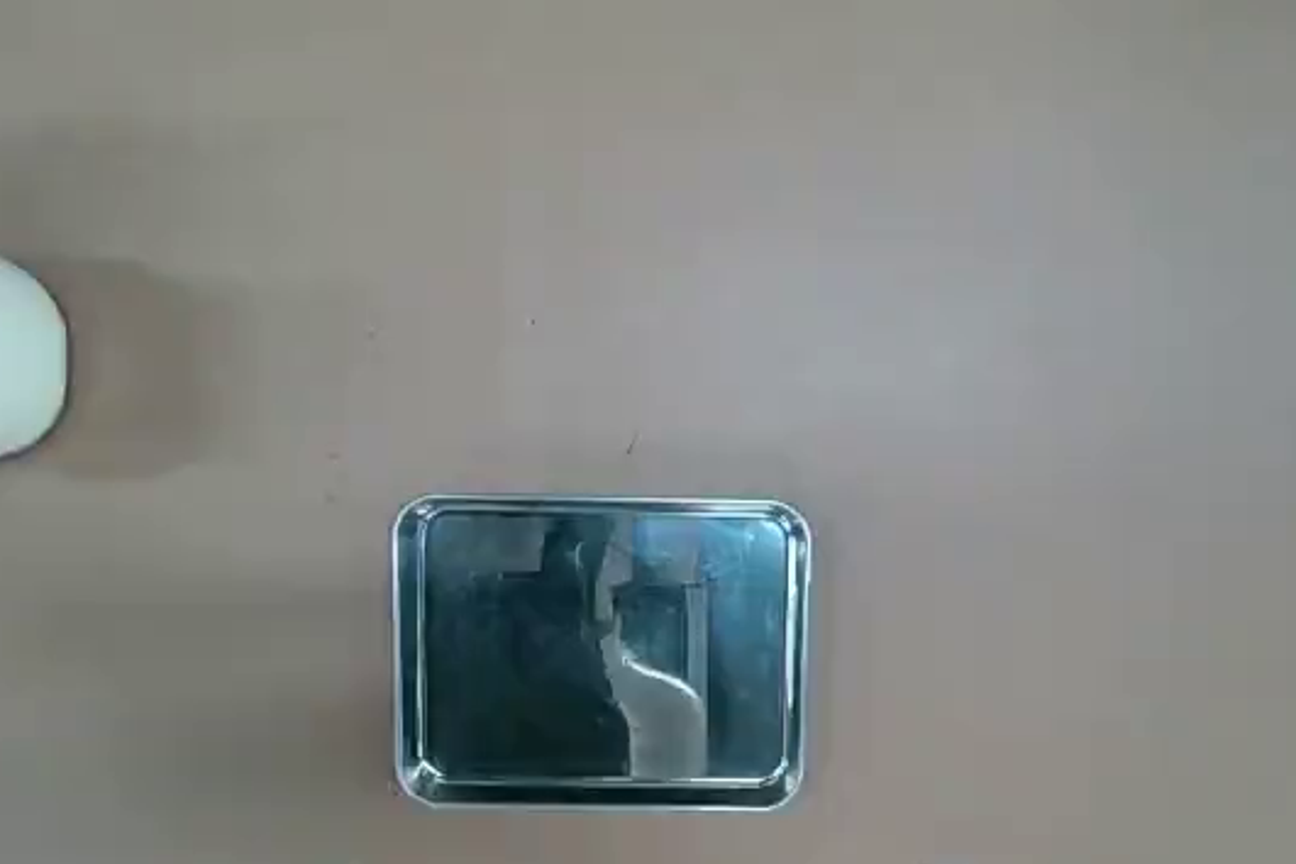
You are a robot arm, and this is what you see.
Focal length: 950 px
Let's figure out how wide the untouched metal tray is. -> Around 265 mm.
